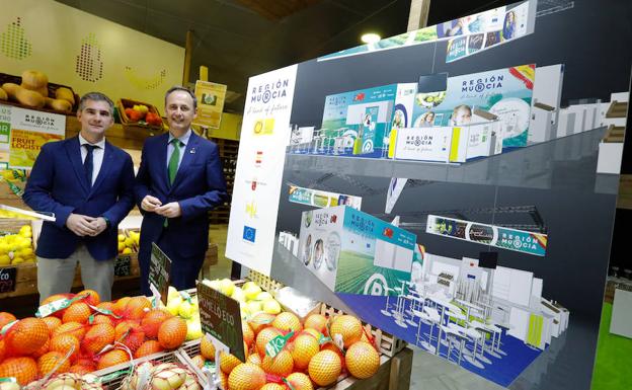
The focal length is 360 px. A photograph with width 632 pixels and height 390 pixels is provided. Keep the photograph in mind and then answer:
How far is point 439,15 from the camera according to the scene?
4.20 m

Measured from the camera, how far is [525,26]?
868mm

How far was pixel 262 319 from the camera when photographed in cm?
139

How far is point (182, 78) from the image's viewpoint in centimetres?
496

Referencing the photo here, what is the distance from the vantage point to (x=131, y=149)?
11.6 ft

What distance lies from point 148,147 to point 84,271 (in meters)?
0.91

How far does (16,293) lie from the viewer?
2.77 metres

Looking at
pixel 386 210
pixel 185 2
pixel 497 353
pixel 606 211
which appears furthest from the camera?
pixel 185 2

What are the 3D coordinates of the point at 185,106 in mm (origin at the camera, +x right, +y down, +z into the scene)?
(-768, -520, 2102)

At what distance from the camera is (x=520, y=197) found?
86cm

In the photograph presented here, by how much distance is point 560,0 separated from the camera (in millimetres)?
813

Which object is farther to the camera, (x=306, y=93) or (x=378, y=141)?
(x=306, y=93)

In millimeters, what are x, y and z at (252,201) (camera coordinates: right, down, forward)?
(-290, 28, 1635)

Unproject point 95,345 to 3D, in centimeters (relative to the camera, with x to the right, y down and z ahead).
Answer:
(-74, 51, 120)

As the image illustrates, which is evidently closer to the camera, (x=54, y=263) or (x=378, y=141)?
(x=378, y=141)

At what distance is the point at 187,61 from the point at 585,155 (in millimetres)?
5202

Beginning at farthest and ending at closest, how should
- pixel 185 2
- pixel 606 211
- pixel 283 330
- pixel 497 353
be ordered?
pixel 185 2
pixel 283 330
pixel 497 353
pixel 606 211

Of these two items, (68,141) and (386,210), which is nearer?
(386,210)

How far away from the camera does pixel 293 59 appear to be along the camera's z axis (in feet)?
21.9

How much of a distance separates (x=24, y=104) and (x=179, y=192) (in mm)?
2217

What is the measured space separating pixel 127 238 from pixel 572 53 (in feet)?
12.2

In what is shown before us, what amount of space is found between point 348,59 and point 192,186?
50.6 inches

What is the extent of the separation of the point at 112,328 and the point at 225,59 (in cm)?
673
